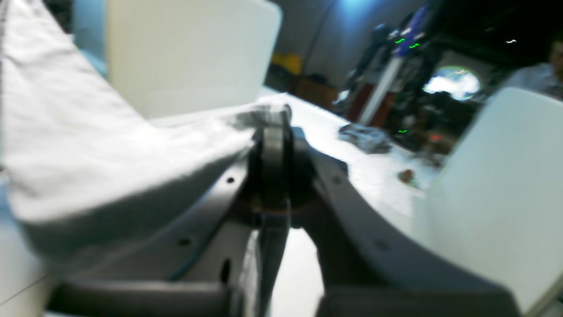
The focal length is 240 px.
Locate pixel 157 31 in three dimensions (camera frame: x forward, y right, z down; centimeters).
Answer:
(66.0, -34.4, -34.9)

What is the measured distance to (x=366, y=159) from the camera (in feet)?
3.468

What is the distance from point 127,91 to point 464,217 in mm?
952

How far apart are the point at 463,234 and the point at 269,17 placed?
96.1 centimetres

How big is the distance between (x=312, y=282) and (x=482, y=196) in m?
0.454

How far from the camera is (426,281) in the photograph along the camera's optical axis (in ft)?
0.157

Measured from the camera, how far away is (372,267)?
0.051 m

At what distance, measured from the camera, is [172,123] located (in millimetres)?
800

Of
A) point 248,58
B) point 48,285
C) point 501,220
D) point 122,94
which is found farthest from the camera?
point 248,58

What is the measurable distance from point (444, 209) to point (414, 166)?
489 mm

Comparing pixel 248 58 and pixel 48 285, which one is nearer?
pixel 48 285

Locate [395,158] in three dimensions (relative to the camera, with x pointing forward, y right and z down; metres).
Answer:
(1.175, 0.549, -0.003)

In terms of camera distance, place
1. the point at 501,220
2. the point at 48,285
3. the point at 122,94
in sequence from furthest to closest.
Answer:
the point at 122,94, the point at 501,220, the point at 48,285

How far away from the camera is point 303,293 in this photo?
446 mm

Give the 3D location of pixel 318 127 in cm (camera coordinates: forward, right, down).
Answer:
(121.6, 17.9, -15.6)

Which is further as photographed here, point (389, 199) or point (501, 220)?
point (389, 199)

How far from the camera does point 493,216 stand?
1.618 feet

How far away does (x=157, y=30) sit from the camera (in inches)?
25.93

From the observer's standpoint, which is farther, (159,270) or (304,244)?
(304,244)

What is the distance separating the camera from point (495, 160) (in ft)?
1.956

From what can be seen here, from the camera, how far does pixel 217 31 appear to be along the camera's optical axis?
800 millimetres

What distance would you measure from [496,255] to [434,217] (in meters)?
0.325

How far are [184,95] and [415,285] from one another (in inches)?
35.56
